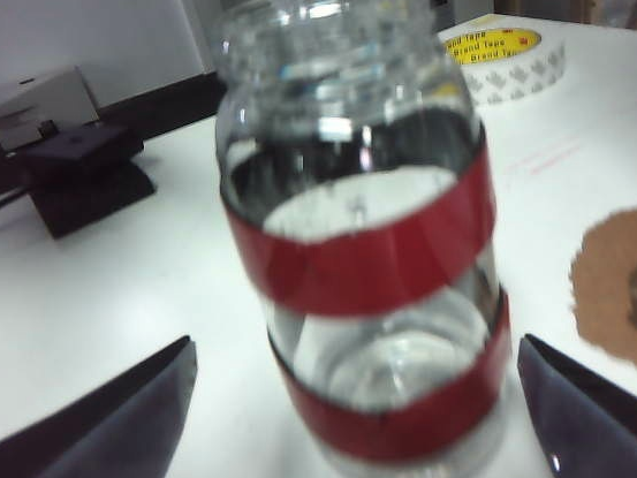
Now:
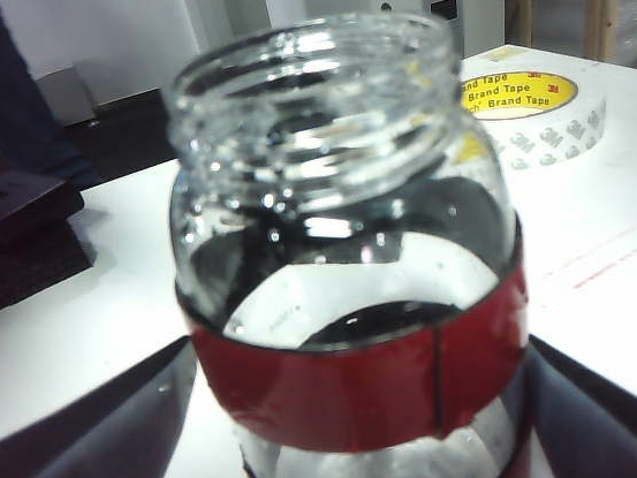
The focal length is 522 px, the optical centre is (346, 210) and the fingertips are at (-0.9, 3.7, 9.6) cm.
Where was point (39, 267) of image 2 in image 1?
[116, 193]
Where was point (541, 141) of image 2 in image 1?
[511, 77]
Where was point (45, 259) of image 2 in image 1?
[120, 187]
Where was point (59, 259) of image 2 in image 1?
[130, 187]
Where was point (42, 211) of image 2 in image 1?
[114, 149]
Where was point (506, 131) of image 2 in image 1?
[482, 71]
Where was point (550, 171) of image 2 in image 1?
[518, 102]
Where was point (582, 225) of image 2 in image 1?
[541, 134]
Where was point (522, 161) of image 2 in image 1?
[496, 95]
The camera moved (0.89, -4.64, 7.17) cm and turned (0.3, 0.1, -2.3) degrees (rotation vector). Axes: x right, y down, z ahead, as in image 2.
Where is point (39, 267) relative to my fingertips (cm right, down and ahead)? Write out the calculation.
Same point in image 1: (116, 193)
Lens distortion: small
Corrected for the turn = (116, 193) rotated by (-0.3, -0.1, 2.3) degrees = (116, 186)
Disparity in y = 186 - 267 = -81 px
Pixels from centre = 186 - 210 = -24 px
Depth = (focal length * move down - pixels from centre * move ahead) / disparity = (522 * (-4.64) - (-24) * 7.17) / (-81) = (-2422.08 - (-172.08)) / (-81) = -2250 / (-81) = 27.8 cm
Right of the camera ≈ -16.2 cm
Down from the camera ≈ 3.0 cm
From the fingertips = (right, down, depth) - fingertips = (-16.2, 3.0, 27.8) - (-0.9, 3.7, 9.6) = (-15.3, -0.7, 18.2) cm
If I closed now, would that point be between the fingertips? no
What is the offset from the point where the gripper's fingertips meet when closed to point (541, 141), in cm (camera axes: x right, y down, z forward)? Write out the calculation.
Same point in image 1: (511, 77)
Lens distortion: small
Corrected for the turn = (511, 77) rotated by (-0.3, -0.1, 2.3) degrees = (515, 87)
Disparity in y = 87 - 141 = -54 px
Pixels from centre = 87 - 210 = -123 px
Depth = (focal length * move down - pixels from centre * move ahead) / disparity = (522 * (-4.64) - (-123) * 7.17) / (-54) = (-2422.08 - (-881.91)) / (-54) = -1540.17 / (-54) = 28.5 cm
Right of the camera = (x - centre x) * depth / focal length = (541 - 346) * 28.5 / 522 = 10.6 cm
Down from the camera = (y - centre y) * depth / focal length = (141 - 210) * 28.5 / 522 = -3.8 cm
From the fingertips = (right, down, depth) - fingertips = (10.6, -3.8, 28.5) - (-0.9, 3.7, 9.6) = (11.5, -7.5, 18.9) cm
If I closed now, would that point be between the fingertips? no
